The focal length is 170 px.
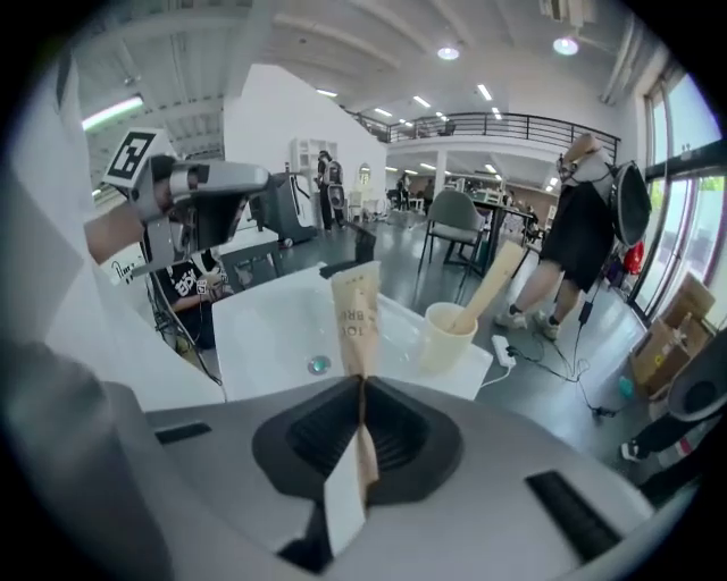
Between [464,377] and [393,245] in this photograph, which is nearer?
[464,377]

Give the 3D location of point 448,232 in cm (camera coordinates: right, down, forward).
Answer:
(73.7, -55.0, 142.1)

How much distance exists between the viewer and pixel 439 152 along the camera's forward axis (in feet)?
14.54

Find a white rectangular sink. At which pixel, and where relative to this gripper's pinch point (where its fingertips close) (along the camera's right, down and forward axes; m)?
(267, 323), offset (-0.234, 0.024, 0.269)

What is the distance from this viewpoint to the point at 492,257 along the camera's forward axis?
1.71 metres

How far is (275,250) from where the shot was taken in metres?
1.10

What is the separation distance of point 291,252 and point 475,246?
7.667 ft

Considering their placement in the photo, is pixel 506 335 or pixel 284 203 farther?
pixel 284 203

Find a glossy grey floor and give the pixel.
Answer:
(541, 400)

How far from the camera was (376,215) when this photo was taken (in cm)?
435.0

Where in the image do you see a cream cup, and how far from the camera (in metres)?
[445,337], 0.227 metres

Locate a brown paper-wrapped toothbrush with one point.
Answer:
(354,312)

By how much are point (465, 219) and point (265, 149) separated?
10.888 ft

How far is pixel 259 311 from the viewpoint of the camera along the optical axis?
16.21 inches

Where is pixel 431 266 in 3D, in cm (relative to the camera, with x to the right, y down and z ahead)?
(72.0, -29.6, 184.2)

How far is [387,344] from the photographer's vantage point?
0.33m

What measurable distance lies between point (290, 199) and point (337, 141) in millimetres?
2393

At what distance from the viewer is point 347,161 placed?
11.510 feet

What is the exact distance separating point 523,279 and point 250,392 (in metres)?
2.49

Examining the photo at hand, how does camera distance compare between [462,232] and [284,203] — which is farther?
[284,203]

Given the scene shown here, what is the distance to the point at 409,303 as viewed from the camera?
1282mm
